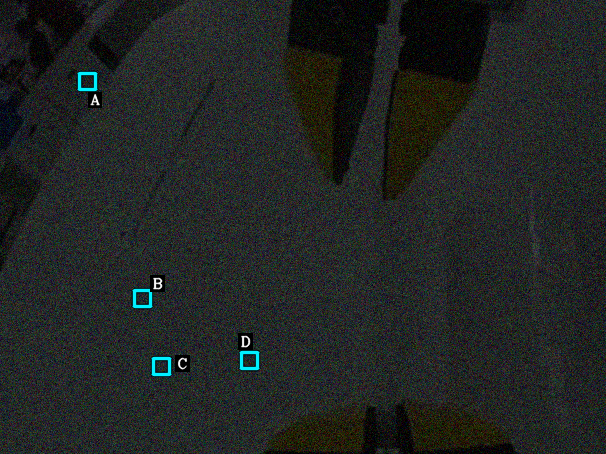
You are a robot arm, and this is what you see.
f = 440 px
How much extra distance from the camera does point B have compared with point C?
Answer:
6.8 cm.
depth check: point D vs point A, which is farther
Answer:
Point A.
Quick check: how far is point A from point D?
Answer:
228.7 cm.
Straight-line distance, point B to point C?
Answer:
9.5 cm.
